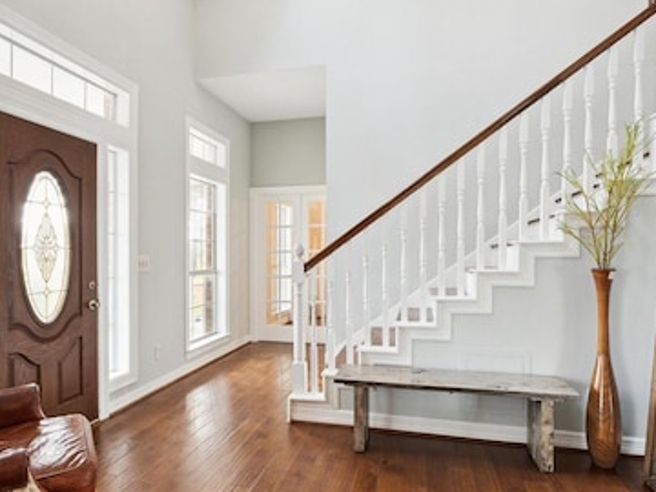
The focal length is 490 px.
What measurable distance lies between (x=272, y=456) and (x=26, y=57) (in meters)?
2.83

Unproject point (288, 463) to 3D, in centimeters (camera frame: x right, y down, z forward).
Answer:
(-24, 124, 277)

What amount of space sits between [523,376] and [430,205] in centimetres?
173

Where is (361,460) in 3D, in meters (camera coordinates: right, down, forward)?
(0.18, 1.25, 2.87)

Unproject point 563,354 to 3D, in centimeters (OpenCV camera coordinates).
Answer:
(143, 67, 313)

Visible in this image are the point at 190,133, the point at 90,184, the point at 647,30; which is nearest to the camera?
the point at 90,184

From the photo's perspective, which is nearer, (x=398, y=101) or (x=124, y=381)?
(x=124, y=381)

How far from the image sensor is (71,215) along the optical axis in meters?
3.14

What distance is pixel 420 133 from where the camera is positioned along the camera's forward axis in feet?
14.6

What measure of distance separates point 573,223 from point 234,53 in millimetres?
3381

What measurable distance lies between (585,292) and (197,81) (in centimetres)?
390

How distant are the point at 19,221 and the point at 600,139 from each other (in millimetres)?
4230

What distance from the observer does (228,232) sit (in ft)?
19.1

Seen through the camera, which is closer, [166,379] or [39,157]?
[39,157]

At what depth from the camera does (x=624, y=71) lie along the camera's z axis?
4.06 metres

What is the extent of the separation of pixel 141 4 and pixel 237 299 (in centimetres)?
342

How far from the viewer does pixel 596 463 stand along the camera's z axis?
2.86 metres

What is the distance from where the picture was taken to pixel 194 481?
2.50 m

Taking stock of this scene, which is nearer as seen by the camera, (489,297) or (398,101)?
(489,297)

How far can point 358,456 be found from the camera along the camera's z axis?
9.59ft

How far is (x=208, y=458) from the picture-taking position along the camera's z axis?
2789 millimetres

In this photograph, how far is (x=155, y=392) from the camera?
405cm

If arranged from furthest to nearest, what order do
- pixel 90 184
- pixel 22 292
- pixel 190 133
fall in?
pixel 190 133 > pixel 90 184 > pixel 22 292
